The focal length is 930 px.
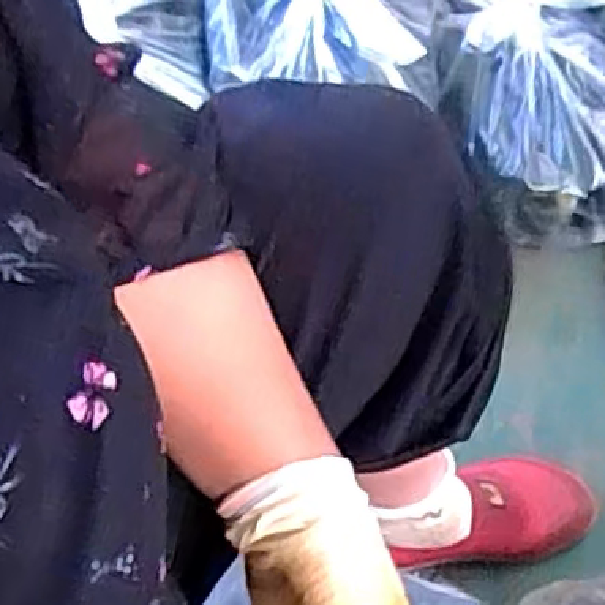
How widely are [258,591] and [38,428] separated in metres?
0.18

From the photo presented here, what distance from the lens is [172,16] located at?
0.88 m

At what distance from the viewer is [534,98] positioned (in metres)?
0.86

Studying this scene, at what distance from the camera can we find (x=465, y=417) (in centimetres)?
53.9

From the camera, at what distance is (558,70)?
2.894 ft

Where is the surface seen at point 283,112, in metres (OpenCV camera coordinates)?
(-0.007, -0.085, 0.445)

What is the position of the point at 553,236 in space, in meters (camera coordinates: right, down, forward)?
(0.244, -0.063, 0.895)

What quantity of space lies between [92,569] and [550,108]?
74.1 centimetres

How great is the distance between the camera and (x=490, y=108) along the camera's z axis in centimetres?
84.8

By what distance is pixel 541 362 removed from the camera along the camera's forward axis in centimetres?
86.4

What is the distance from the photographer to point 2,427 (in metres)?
0.23

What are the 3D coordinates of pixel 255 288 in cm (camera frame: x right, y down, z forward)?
(-1.9, -0.5, 40.1)

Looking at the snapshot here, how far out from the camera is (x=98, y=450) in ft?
0.78

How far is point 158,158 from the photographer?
15.00 inches
